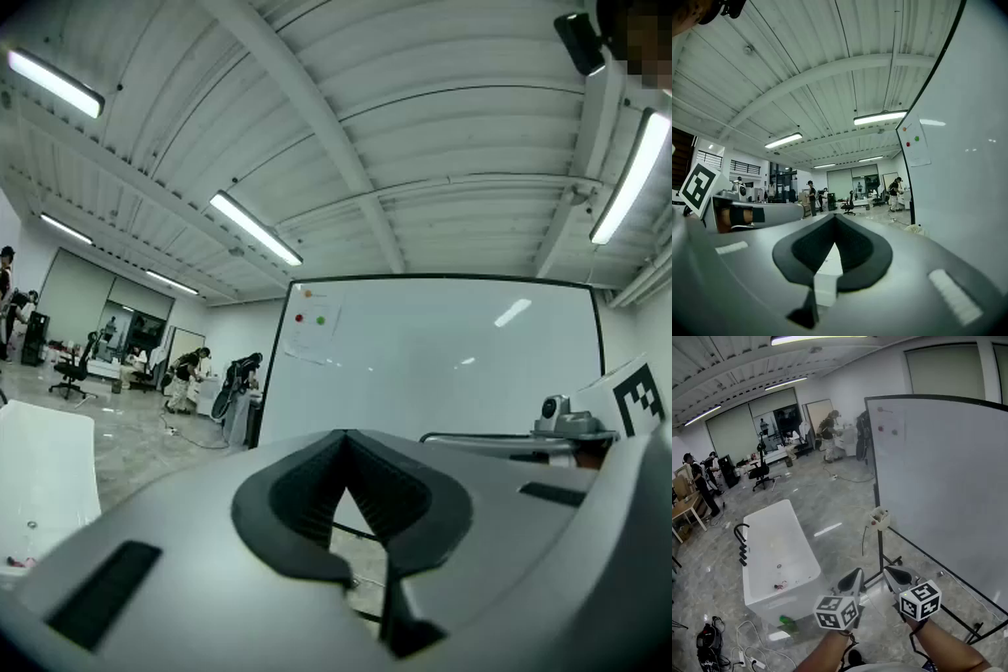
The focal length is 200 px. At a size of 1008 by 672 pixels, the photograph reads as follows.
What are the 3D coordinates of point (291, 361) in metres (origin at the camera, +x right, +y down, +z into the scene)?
(-0.175, 0.102, 0.774)

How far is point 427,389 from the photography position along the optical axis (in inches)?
21.45

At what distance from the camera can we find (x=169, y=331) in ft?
14.376

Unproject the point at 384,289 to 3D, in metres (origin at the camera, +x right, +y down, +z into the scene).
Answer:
(0.177, -0.169, 0.692)

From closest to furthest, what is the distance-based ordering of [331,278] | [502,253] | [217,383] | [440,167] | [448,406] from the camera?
[448,406] → [331,278] → [440,167] → [502,253] → [217,383]

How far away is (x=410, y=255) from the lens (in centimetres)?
230.2

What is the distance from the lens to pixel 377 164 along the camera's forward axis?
4.168 feet

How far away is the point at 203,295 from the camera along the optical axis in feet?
15.820

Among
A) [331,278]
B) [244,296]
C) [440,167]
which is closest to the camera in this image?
[331,278]

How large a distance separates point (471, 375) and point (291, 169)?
1.973m

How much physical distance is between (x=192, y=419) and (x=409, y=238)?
4797 millimetres

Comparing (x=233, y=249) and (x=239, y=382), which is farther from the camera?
(x=239, y=382)

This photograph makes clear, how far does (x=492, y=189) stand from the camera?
3.780ft

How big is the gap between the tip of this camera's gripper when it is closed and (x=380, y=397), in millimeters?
522

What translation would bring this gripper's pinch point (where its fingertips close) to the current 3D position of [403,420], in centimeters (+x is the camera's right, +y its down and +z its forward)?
(18.9, 20.2, 43.8)

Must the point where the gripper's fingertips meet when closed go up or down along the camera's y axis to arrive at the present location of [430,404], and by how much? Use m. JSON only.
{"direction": "down", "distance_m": 0.151}

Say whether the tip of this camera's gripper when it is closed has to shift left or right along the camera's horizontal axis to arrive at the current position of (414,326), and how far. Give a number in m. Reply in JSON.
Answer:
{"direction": "right", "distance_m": 0.241}

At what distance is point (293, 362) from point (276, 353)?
0.329 feet

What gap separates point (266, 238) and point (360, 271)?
1.497 m

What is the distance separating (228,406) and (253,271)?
7.971 feet

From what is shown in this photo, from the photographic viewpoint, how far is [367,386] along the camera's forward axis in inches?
24.53

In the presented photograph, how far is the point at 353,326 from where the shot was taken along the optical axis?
0.705 metres

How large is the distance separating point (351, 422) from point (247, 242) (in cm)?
289.8

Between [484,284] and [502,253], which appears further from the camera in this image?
[502,253]

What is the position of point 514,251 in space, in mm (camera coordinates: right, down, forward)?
(2057, -982, 1694)

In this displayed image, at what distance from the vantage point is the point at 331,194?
163.0 centimetres

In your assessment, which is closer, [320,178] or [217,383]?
[320,178]
